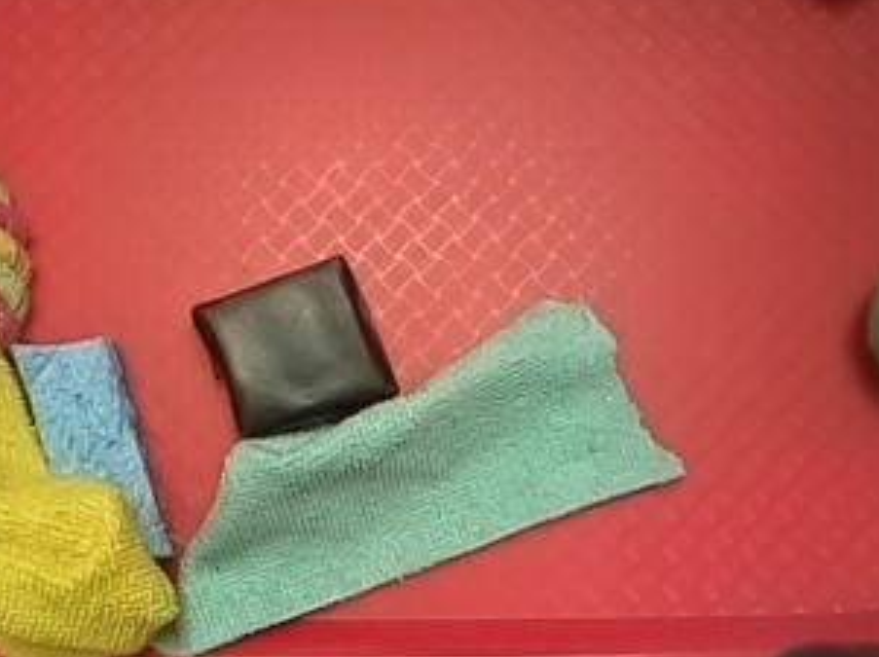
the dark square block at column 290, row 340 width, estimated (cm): 4.6
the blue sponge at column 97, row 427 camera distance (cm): 28.4
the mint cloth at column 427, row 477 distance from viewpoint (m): 0.291
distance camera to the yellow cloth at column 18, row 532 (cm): 27.4
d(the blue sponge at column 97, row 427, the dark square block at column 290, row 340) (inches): 2.5
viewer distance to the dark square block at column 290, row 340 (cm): 28.6
